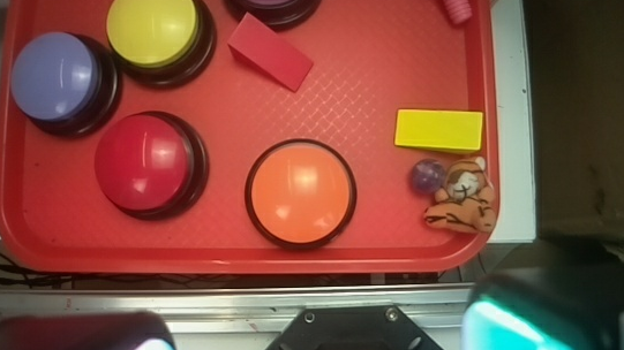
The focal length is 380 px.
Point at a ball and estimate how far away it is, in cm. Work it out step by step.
Pixel: (429, 175)
Edge pixels: (427, 159), (427, 195)
Size in pixels = 195 − 159 = 36 px
Actual size ≈ 2.8 cm
Distance = focal length × actual size ÷ size in pixels = 380 × 2.8 ÷ 36 = 29.6 cm
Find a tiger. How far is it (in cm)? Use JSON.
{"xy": [464, 198], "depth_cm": 28.9}
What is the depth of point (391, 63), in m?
0.322
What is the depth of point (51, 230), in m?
0.304
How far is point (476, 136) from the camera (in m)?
0.299
